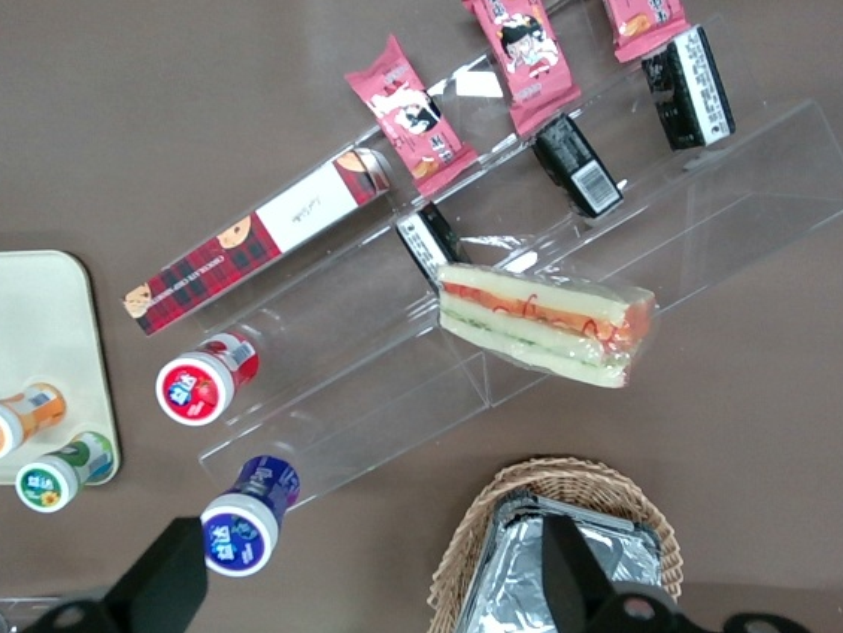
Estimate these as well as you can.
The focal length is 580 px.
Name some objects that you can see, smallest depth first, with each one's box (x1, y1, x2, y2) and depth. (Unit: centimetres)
wrapped sandwich: [437, 264, 656, 388], 32.3 cm
black small box: [642, 27, 736, 151], 38.2 cm
black small box: [533, 113, 622, 218], 39.7 cm
black small box: [397, 203, 470, 287], 41.7 cm
red plaid cookie box: [122, 149, 389, 336], 44.4 cm
pink snack packet: [346, 36, 477, 197], 47.8 cm

